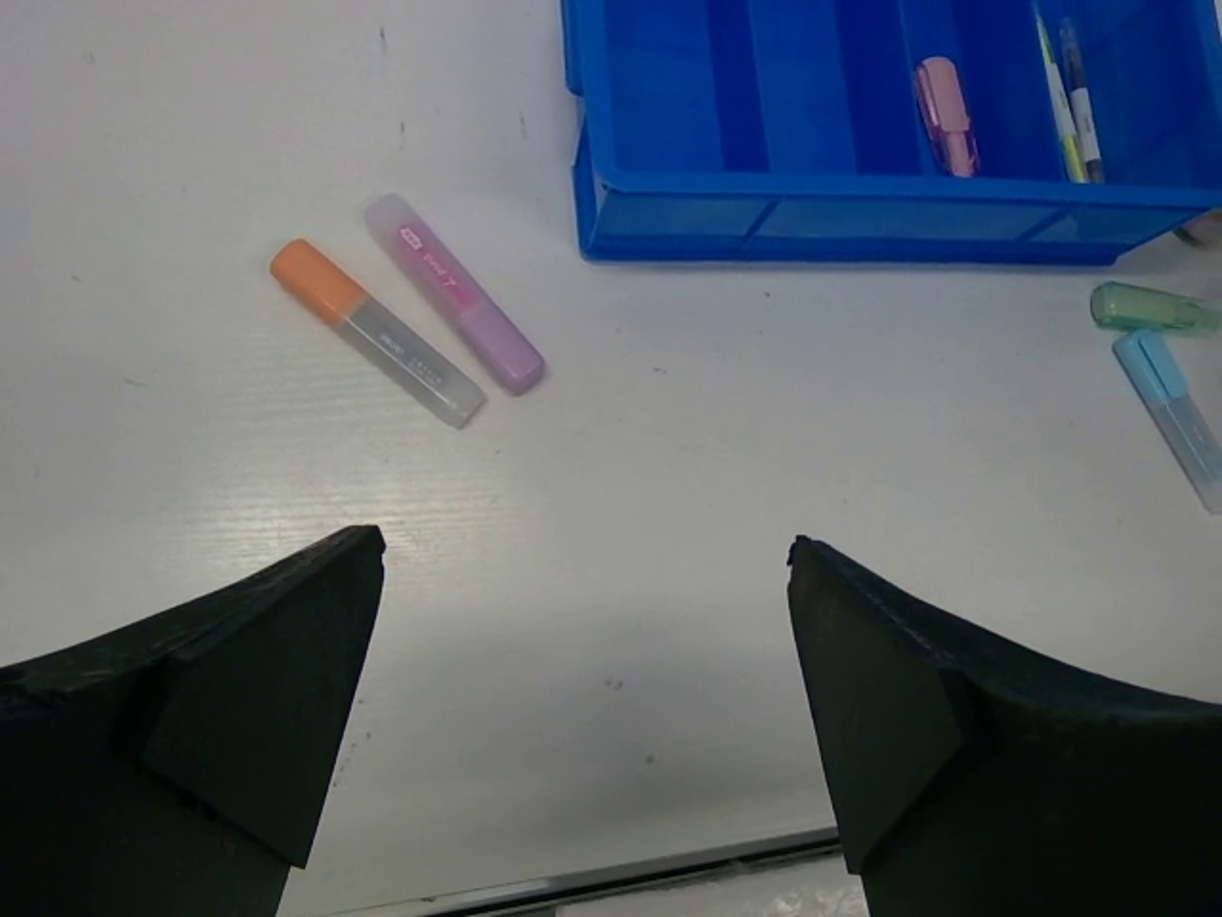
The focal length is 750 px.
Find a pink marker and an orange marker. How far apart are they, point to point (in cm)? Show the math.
Pink marker: at (503, 348), depth: about 36.5 cm
Orange marker: at (302, 268), depth: about 35.0 cm
Offset across the image: about 9.9 cm
Depth offset = 36.5 - 35.0 = 1.5 cm
Straight-line distance = sqrt(offset across the image^2 + depth offset^2) = sqrt(9.9^2 + 1.5^2) = 10.0 cm
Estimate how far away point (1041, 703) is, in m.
0.065
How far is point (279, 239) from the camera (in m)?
0.368
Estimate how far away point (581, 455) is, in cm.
37.9
